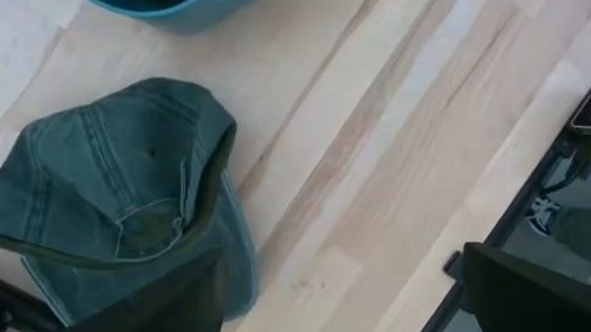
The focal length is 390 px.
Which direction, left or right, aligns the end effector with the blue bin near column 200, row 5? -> left
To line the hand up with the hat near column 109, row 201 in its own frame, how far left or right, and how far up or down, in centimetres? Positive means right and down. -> [-16.3, 5.7]
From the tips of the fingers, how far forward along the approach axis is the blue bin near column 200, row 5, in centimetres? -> 15.6
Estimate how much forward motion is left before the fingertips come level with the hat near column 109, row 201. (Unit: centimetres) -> 18.5
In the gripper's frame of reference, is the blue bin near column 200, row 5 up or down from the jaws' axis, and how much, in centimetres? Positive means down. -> -7.9
